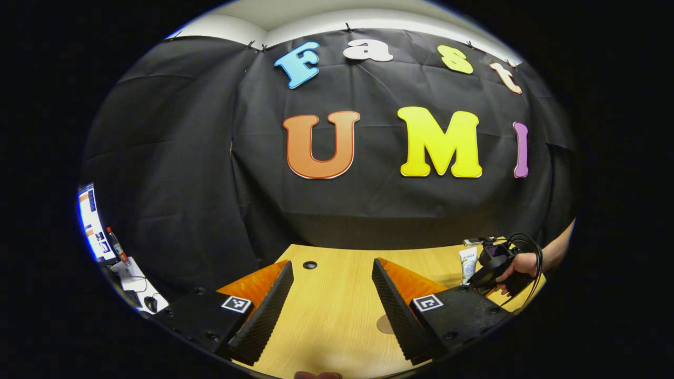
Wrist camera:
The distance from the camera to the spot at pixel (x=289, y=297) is 13.9 inches.
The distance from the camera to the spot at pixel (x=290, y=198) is 25.6 inches.
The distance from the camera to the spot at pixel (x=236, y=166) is 24.9 inches.
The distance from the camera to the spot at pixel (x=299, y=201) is 25.4 inches.
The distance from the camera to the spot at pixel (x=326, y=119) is 23.5 inches.
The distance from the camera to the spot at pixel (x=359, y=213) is 24.1 inches.
